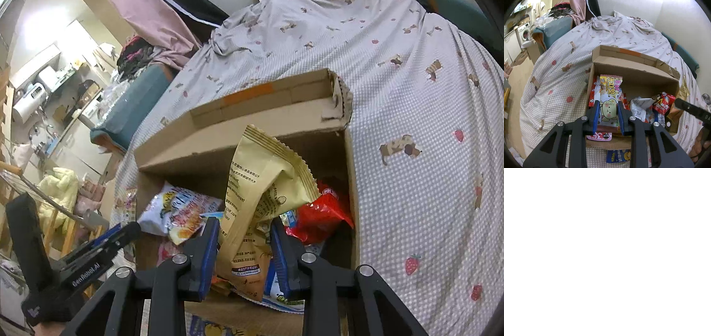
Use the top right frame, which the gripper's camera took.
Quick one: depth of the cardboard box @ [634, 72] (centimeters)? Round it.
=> 19 cm
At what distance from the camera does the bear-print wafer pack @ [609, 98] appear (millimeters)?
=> 113 mm
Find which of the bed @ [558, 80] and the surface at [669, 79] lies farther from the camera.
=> the bed @ [558, 80]
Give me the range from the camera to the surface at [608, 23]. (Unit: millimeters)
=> 801 mm
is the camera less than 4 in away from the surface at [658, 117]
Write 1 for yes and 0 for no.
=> 0
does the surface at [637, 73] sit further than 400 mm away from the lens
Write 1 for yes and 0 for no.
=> 0
